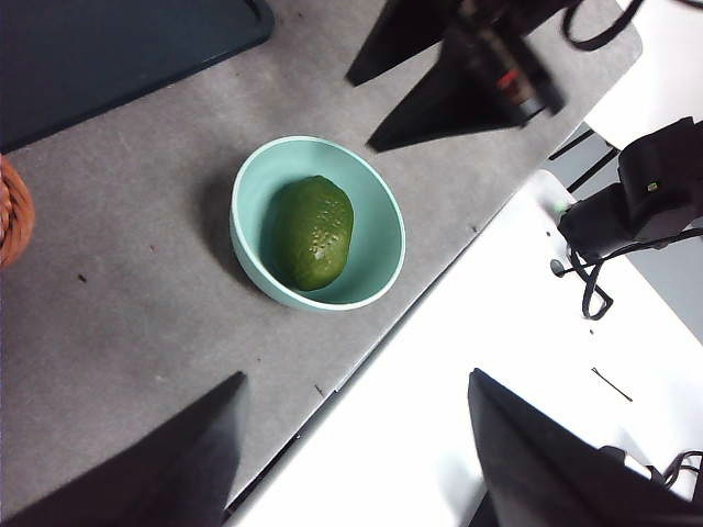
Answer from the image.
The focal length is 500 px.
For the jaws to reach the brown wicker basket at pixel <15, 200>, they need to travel 16 cm to the left, 2 cm up and 12 cm forward.
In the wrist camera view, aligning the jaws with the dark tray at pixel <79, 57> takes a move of 18 cm to the left and 8 cm up.
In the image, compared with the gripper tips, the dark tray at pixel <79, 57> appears higher.
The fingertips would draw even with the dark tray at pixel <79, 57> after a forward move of 25 cm.
